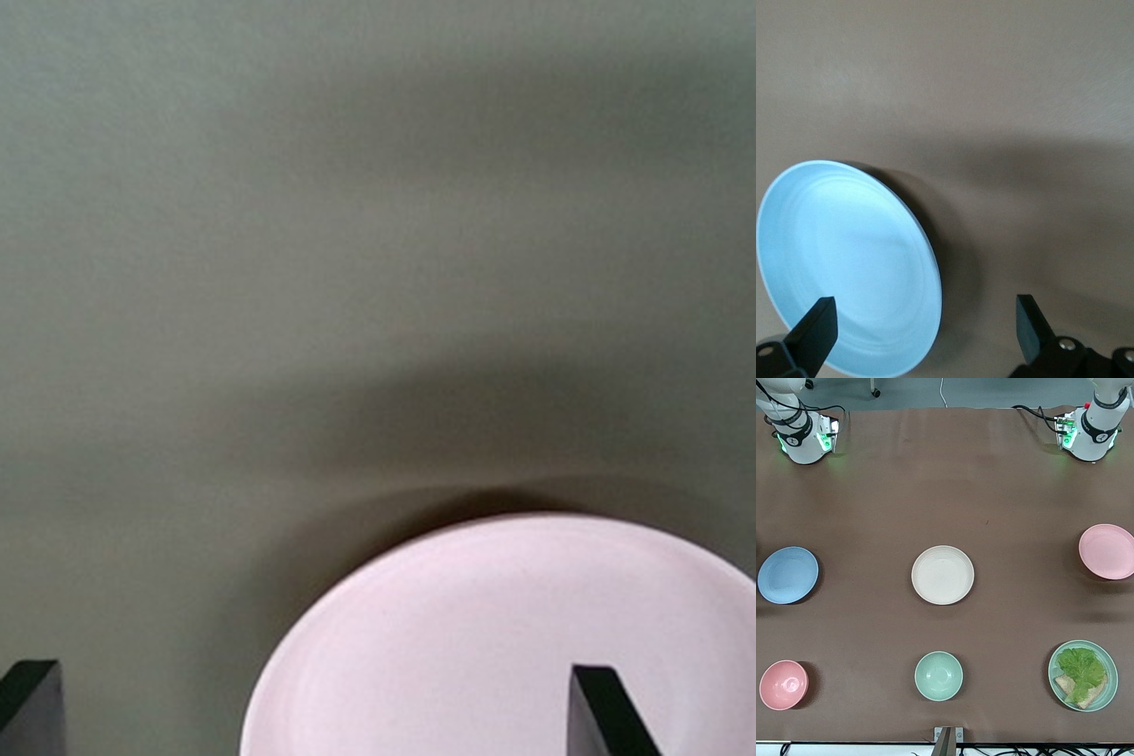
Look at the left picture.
Query: How far left or right of the fingertips is the pink plate at column 528, row 722 (centimeters)? No need to be exact.
Result: 7 centimetres to the right
